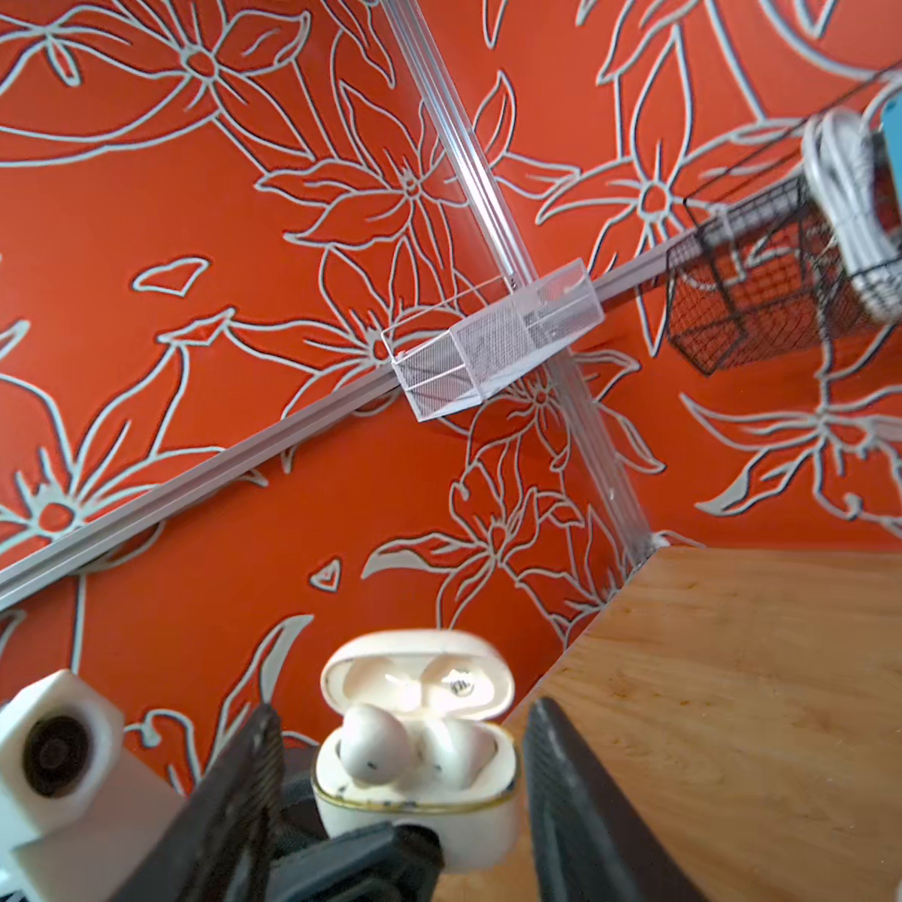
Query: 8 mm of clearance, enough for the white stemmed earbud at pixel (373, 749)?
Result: no
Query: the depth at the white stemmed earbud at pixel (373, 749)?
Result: 118 mm
